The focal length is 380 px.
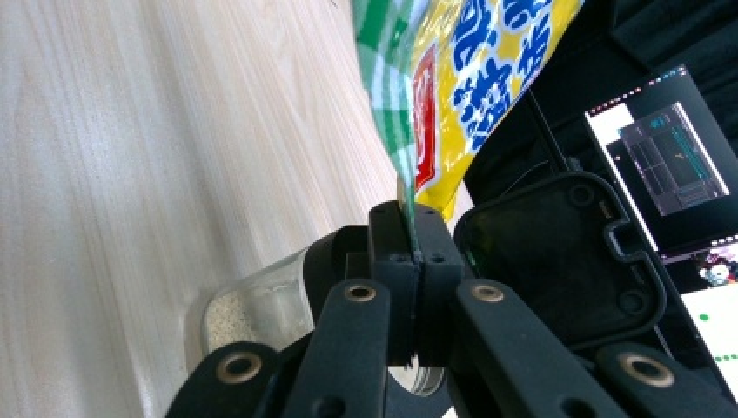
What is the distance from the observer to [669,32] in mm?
1837

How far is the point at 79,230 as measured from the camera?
0.141m

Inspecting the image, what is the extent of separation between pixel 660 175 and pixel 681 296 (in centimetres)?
48.4

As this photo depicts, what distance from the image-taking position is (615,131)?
1.530m

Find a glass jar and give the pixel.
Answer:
[261, 305]

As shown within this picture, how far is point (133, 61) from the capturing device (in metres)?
0.190

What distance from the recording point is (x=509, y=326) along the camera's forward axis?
6.2 cm

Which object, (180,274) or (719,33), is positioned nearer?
(180,274)

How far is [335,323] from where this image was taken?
0.209ft

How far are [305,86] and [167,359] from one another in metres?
0.238

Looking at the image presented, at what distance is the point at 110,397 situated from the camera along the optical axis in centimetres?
12.9

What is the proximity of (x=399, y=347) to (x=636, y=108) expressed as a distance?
181.5cm

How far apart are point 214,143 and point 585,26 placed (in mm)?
2147

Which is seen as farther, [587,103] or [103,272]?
[587,103]

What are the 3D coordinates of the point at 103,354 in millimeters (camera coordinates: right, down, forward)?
(-93, 52, 132)

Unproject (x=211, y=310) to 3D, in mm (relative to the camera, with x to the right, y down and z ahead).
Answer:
(-68, 44, 163)

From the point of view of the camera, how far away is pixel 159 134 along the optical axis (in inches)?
7.33

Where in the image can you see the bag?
[470,79]

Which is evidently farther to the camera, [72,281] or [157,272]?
[157,272]
